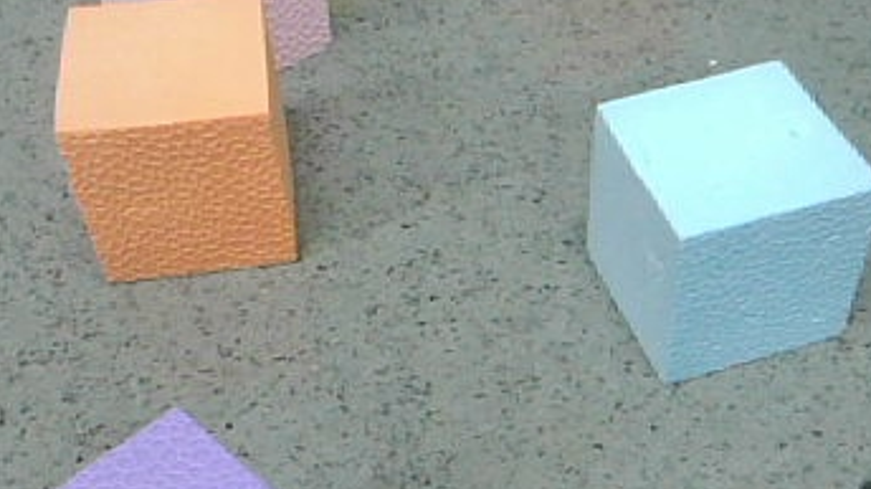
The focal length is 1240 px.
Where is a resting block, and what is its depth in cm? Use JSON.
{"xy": [735, 206], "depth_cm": 32.2}
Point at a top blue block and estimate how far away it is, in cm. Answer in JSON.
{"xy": [717, 143], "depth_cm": 33.8}
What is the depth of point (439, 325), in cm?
37.5
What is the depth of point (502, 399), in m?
0.356
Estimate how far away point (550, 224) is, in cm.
40.3
